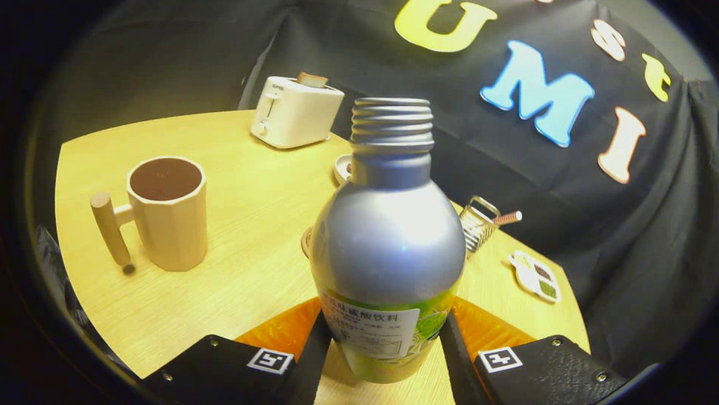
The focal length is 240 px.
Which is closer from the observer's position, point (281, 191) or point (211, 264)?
point (211, 264)

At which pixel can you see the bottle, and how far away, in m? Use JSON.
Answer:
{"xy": [387, 243], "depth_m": 0.074}

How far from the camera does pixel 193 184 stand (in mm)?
236

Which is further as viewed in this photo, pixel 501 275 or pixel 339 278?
pixel 501 275

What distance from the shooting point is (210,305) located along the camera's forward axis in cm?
20.2

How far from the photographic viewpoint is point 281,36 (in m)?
0.877

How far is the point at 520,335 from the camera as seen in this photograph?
0.076 meters

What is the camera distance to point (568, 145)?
536 mm

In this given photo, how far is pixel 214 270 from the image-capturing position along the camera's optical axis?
243mm

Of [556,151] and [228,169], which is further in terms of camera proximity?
[556,151]

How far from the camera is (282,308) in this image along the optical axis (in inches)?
9.21

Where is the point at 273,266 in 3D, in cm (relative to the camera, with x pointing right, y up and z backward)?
(-10.8, -9.0, -28.2)

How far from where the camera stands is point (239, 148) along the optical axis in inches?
19.99

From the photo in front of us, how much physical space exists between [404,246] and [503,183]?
74.9 cm

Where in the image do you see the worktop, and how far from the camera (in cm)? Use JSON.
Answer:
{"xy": [245, 221], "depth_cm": 33.1}

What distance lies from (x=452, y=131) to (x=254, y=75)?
1.006 metres

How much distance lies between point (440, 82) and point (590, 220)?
29.42 inches

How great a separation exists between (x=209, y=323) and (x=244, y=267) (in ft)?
0.312

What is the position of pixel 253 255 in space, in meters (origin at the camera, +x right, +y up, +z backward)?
(-0.136, -0.077, -0.285)
